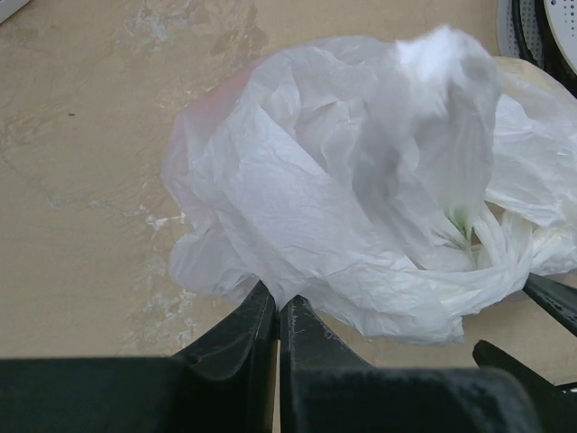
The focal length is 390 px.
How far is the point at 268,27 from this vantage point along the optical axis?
1.042 feet

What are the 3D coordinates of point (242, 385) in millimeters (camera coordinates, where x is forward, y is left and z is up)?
(58, 7, -25)

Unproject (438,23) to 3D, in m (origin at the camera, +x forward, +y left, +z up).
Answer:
(0.311, -0.123, 0.158)

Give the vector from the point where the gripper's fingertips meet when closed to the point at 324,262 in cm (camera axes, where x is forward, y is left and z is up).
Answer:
(-2.1, -1.4, 1.0)

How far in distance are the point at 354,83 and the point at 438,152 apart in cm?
4.2

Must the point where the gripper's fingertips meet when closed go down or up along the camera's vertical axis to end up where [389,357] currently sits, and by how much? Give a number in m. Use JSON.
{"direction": "down", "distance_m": 0.091}

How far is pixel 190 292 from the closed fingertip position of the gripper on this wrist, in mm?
194

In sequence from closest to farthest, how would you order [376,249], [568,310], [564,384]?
[376,249] < [568,310] < [564,384]

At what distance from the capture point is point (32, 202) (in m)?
0.329

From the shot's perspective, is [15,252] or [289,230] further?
[15,252]

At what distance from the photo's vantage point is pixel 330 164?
13.9 centimetres

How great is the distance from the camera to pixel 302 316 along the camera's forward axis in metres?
0.101

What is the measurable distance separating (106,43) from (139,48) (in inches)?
1.08

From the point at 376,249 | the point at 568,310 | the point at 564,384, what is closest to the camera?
the point at 376,249

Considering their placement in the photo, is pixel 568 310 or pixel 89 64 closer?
pixel 568 310

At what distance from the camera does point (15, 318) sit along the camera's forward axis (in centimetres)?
33.1

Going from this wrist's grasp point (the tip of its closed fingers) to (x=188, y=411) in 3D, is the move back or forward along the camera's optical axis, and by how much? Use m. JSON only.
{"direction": "back", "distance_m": 0.107}

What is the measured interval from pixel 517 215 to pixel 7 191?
374 mm

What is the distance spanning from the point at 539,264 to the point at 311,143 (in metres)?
0.114

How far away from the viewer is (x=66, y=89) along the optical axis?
32.7cm

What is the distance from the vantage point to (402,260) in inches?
5.14

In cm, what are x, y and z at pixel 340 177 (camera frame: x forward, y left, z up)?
(13.8, -1.9, 1.4)

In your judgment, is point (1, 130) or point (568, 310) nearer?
point (568, 310)

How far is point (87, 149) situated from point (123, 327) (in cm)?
15.0

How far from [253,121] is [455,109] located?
75 millimetres

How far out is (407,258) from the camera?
132 millimetres

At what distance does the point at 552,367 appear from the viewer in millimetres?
308
